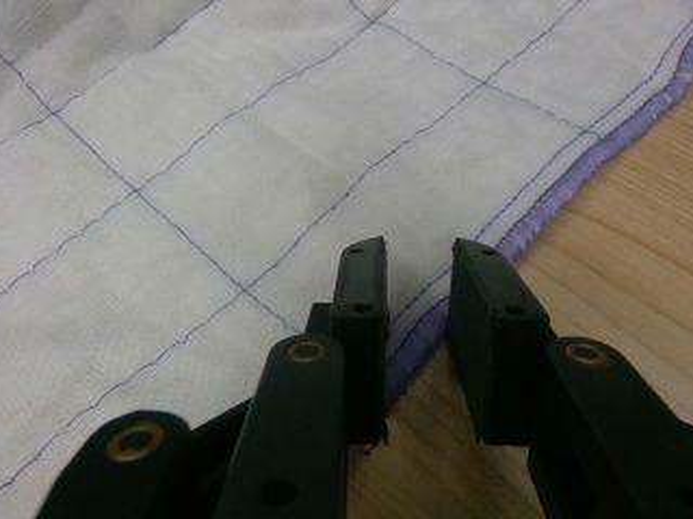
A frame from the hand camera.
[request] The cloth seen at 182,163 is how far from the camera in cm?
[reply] 13.9
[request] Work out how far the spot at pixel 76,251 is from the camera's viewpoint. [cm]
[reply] 12.6
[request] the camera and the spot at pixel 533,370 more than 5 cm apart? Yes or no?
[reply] Yes
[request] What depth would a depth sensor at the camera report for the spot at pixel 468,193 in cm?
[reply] 12.7
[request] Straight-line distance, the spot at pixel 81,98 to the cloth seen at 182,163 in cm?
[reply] 4.7
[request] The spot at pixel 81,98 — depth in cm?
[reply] 15.4
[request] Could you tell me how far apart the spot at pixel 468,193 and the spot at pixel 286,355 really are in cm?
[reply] 7.9
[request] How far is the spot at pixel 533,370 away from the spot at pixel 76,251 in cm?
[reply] 11.5
